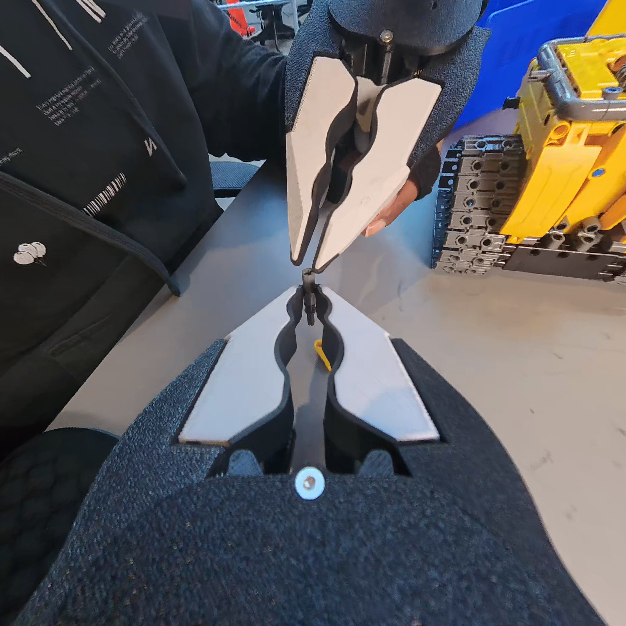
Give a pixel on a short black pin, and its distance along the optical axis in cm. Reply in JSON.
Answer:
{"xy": [309, 304], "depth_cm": 14.8}

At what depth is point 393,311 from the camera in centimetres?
20.8

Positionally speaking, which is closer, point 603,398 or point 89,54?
point 603,398

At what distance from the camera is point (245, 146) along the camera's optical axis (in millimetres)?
340

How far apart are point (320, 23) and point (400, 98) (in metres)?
0.059

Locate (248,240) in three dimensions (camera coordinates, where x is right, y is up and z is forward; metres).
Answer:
(-0.067, 0.076, 0.275)

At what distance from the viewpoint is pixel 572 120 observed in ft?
0.421

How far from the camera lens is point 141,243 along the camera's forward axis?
0.229m

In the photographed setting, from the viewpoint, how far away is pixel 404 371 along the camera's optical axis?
3.22 inches

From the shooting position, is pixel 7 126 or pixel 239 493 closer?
pixel 239 493

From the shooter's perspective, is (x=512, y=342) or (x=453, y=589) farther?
(x=512, y=342)

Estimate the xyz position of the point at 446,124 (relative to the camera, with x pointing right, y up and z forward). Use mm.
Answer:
(62, 88, 122)

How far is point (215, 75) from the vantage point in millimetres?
291

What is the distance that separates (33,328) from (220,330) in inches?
5.03

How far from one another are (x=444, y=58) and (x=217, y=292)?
216 mm

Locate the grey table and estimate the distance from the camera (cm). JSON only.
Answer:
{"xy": [474, 339], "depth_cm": 18.7}

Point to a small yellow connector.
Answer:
(322, 354)

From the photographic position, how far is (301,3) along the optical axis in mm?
3206

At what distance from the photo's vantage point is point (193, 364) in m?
0.084

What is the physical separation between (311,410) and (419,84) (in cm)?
18.8
